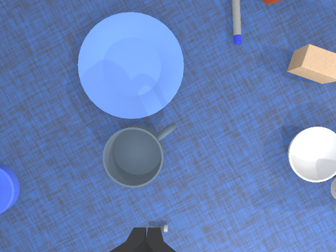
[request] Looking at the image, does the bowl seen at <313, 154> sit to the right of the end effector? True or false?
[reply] True
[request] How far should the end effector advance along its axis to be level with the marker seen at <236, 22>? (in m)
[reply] Projected onto the approach axis, the distance from the fingertips to the marker seen at <236, 22> comes to 0.308 metres.
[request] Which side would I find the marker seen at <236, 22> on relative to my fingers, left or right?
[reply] To line up with the marker seen at <236, 22>, the gripper must shift right.
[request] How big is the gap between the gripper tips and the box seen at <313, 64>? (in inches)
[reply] The distance separating the box seen at <313, 64> from the fingertips is 15.8 inches.
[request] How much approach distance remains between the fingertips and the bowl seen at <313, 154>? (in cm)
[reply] Along the tool axis, the bowl seen at <313, 154> sits beyond the tool tip by 32.3 centimetres.
